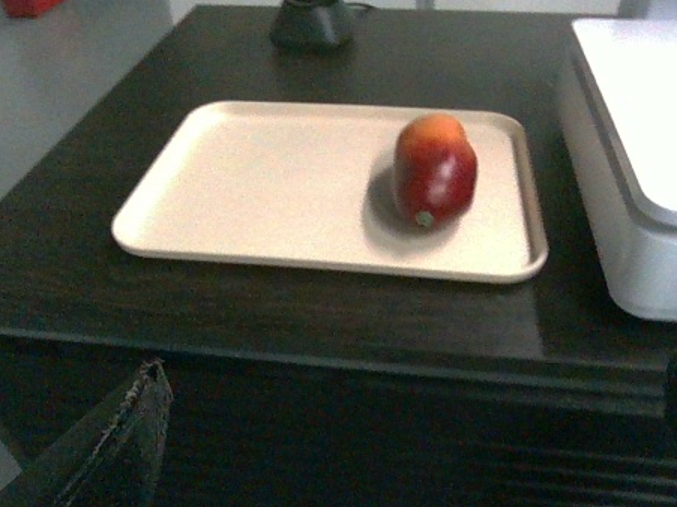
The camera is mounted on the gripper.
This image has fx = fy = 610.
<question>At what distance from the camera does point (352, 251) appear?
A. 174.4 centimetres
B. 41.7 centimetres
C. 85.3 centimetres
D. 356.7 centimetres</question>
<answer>B</answer>
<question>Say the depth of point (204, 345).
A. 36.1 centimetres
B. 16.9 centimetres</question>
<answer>A</answer>
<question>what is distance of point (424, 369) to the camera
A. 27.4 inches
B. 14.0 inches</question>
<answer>B</answer>
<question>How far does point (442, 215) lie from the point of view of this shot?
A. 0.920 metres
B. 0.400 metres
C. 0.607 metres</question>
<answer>B</answer>
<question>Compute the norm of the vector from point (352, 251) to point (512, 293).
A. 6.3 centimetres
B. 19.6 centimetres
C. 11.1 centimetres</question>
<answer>C</answer>
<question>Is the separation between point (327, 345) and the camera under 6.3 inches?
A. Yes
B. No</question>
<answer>B</answer>
